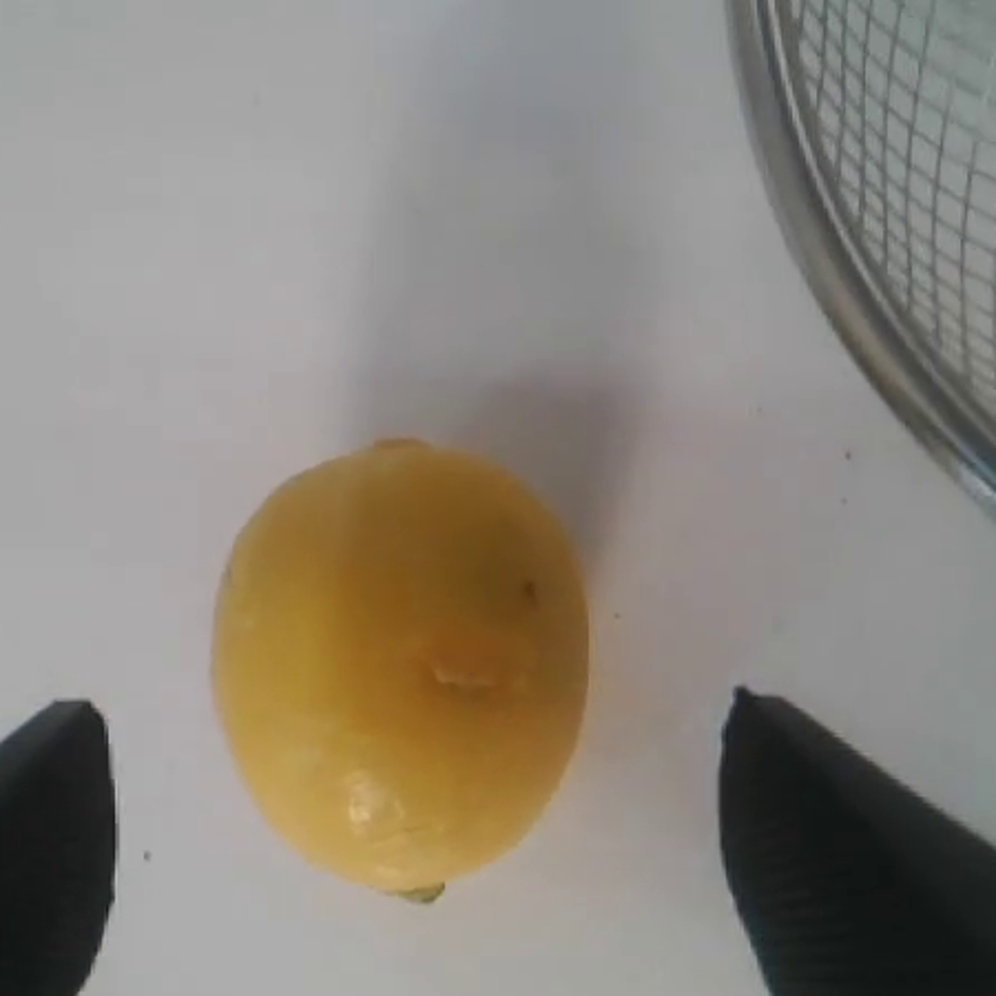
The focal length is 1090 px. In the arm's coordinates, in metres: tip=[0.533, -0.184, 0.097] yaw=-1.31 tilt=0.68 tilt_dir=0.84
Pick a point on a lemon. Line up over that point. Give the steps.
Lemon: at (403, 660)
Spot straight below the gripper: (519, 757)
Error right in the picture ≈ -0.013 m
Error up in the picture ≈ 0.013 m
Picture right, in the arm's axes = (cos(yaw), sin(yaw)) = (cos(-1.31), sin(-1.31)) = (0.258, -0.966)
Picture up, in the arm's axes = (-sin(yaw), cos(yaw)) = (0.966, 0.258)
Move = error right × picture right + error up × picture up = -0.013 × (0.258, -0.966) + 0.013 × (0.966, 0.258) = (0.009, 0.016) m
New position = tip + move = (0.533, -0.184) + (0.009, 0.016) = (0.542, -0.168) m
Distance to move = √(0.009² + 0.016²) = 0.018 m
Already lined up (within 0.02 m)? 0.018 < 0.02, so yes
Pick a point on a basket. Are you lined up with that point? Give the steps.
Basket: at (886, 366)
Spot straight below the gripper: (519, 757)
Error right in the picture ≈ 0.049 m
Error up in the picture ≈ 0.045 m
Picture right, in the arm's axes = (cos(yaw), sin(yaw)) = (cos(-1.31), sin(-1.31)) = (0.258, -0.966)
Picture up, in the arm's axes = (-sin(yaw), cos(yaw)) = (0.966, 0.258)
Move = error right × picture right + error up × picture up = 0.049 × (0.258, -0.966) + 0.045 × (0.966, 0.258) = (0.056, -0.036) m
New position = tip + move = (0.533, -0.184) + (0.056, -0.036) = (0.589, -0.220) m
Distance to move = √(0.056² + (-0.036)²) = 0.067 m
Lined up (within 0.02 m)? 0.067 ≥ 0.02, so no
